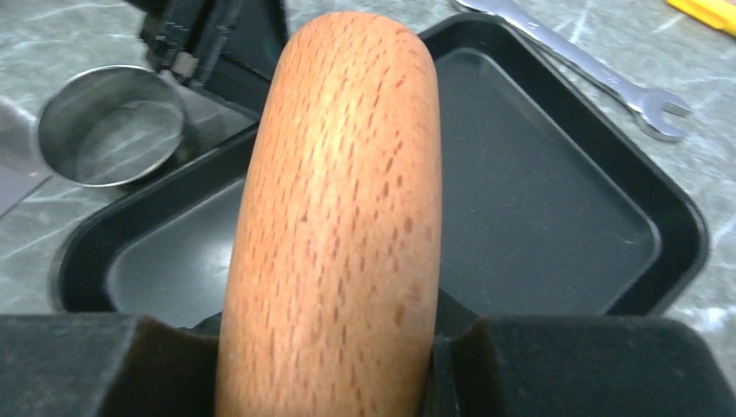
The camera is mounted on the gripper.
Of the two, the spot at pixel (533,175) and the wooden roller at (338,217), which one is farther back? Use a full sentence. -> Between the spot at pixel (533,175) and the wooden roller at (338,217), the greater distance from the camera belongs to the spot at pixel (533,175).
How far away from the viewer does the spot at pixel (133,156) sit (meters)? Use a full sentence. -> From the lens, the spot at pixel (133,156) is about 0.246 meters away.
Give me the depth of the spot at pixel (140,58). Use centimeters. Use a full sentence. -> The spot at pixel (140,58) appears at a camera distance of 27.2 centimeters.
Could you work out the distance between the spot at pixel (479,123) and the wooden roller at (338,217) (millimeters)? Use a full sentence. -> The wooden roller at (338,217) lies at a distance from the spot at pixel (479,123) of about 255 millimeters.
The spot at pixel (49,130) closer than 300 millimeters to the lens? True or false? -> True
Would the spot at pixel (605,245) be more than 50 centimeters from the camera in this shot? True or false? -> False
